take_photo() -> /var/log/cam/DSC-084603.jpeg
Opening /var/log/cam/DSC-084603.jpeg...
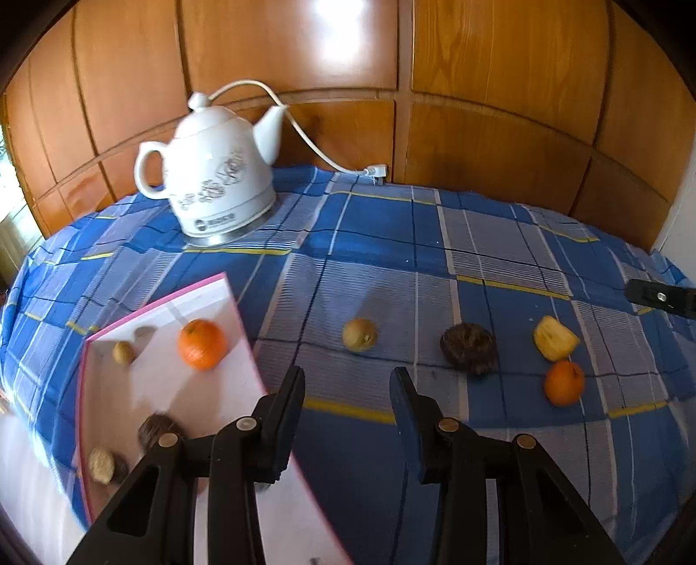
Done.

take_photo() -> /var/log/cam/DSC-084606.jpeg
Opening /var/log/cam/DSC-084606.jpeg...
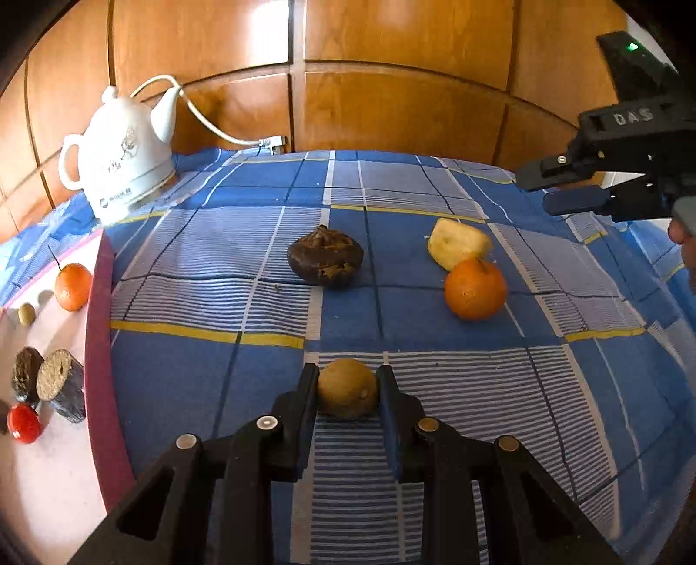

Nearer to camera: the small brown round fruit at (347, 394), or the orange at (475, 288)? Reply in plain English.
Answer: The small brown round fruit is the nearer one.
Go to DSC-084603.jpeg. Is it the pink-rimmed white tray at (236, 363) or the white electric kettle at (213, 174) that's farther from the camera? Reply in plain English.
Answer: I'd go with the white electric kettle.
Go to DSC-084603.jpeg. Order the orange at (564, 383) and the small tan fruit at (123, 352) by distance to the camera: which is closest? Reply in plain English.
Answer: The orange is the nearer one.
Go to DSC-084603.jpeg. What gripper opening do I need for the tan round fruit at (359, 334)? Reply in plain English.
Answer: 0.027 metres
